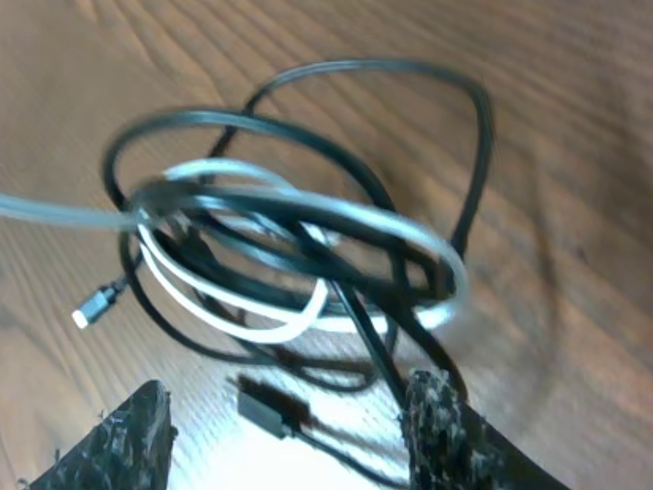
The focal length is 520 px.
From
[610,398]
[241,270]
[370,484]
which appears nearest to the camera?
[610,398]

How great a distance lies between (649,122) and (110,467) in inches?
8.51

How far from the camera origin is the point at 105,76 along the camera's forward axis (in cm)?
33.8

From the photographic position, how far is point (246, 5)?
0.297m

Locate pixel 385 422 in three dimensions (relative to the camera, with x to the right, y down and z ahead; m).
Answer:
(0.024, 0.074, 0.219)

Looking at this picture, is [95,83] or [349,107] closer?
[349,107]

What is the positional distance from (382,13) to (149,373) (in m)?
0.224

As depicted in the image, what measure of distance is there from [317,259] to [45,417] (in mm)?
261

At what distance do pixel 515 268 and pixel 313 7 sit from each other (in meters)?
0.173

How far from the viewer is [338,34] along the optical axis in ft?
0.876

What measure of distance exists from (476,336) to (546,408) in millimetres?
35

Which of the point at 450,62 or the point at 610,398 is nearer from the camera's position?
the point at 610,398

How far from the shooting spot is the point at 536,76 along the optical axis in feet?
0.731

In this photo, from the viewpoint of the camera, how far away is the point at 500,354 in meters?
0.207

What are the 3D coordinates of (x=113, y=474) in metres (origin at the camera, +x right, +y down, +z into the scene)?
(-0.027, 0.029, 0.063)

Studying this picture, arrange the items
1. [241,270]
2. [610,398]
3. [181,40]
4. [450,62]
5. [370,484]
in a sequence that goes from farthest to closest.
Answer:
[181,40]
[241,270]
[450,62]
[370,484]
[610,398]

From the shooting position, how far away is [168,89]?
0.310m

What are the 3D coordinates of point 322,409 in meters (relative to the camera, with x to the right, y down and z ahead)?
(-0.002, 0.074, 0.231)

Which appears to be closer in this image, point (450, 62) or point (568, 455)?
point (568, 455)

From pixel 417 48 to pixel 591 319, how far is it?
0.141m

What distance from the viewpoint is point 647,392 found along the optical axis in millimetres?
187

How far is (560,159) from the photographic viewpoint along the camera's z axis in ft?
0.698

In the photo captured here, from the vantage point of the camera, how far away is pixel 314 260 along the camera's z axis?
130mm
